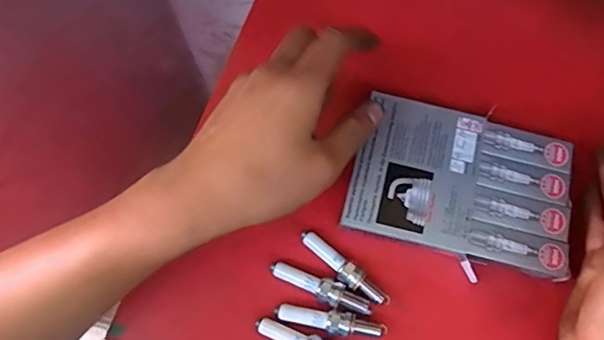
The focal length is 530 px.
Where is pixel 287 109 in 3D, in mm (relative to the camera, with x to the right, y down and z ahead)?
(-8, -35, 301)

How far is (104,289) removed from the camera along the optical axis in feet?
1.083

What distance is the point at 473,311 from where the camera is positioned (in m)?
0.367

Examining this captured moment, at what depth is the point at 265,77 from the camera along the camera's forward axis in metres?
0.320

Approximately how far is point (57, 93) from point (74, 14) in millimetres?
104

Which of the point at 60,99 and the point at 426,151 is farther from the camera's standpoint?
the point at 60,99

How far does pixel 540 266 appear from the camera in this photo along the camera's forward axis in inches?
13.76

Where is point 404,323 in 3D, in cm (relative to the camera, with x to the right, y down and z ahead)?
(7.1, 10.5, 36.3)

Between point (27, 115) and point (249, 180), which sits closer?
point (249, 180)

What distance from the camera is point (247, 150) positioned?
0.297 m

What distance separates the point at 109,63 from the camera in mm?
718

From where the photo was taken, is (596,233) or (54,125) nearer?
(596,233)

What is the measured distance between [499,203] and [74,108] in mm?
549

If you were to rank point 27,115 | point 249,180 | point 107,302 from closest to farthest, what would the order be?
1. point 249,180
2. point 107,302
3. point 27,115

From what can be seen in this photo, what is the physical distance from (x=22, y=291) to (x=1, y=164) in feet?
1.091

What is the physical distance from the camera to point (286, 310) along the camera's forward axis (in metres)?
0.360

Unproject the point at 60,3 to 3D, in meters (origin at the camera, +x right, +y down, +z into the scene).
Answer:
(-0.252, -0.175, 0.574)

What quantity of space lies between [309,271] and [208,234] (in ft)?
0.303

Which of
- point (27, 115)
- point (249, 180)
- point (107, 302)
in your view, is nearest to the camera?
point (249, 180)

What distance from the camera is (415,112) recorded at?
1.251 feet

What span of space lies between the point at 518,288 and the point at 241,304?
19.4cm

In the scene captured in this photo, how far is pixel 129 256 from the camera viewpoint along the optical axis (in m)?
0.305

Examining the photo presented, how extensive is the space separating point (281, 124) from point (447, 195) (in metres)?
0.137
